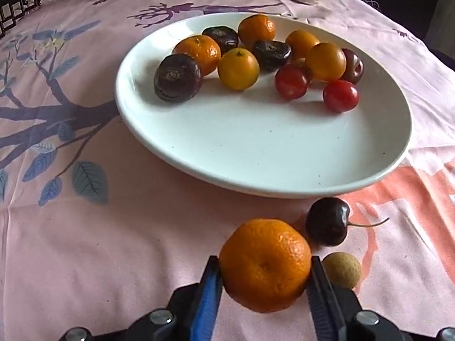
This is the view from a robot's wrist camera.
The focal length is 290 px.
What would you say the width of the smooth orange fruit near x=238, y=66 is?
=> 3.5 centimeters
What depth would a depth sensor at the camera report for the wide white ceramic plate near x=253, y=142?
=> 21.2 centimeters
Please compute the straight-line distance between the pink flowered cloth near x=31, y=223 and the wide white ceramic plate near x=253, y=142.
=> 17.3 centimeters
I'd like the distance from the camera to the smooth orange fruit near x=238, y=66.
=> 22.0 centimeters
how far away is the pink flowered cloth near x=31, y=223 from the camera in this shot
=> 15.0 centimeters
